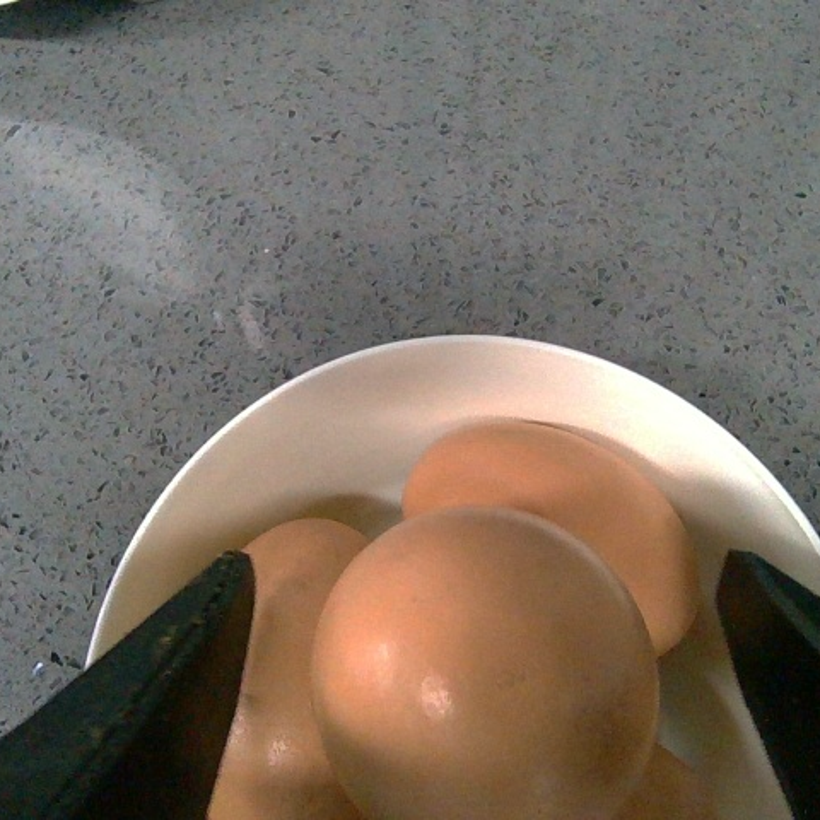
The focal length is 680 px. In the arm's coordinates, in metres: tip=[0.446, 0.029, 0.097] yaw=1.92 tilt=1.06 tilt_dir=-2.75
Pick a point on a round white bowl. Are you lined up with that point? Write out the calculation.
Round white bowl: at (328, 445)
Where the gripper would land if it went straight down: (473, 571)
Offset right in the picture ≈ -0.026 m
Offset up in the picture ≈ 0.029 m
Picture right, in the arm's axes = (cos(yaw), sin(yaw)) = (cos(1.92), sin(1.92)) = (-0.342, 0.940)
Picture up, in the arm's axes = (-sin(yaw), cos(yaw)) = (-0.940, -0.342)
Move = offset right × picture right + offset up × picture up = -0.026 × (-0.342, 0.940) + 0.029 × (-0.940, -0.342) = (-0.018, -0.034) m
Goal = tip + move = (0.446, 0.029) + (-0.018, -0.034) = (0.428, -0.005) m
Distance to move = √((-0.018)² + (-0.034)²) = 0.038 m
Lined up (within 0.02 m)? 0.038 ≥ 0.02, so no
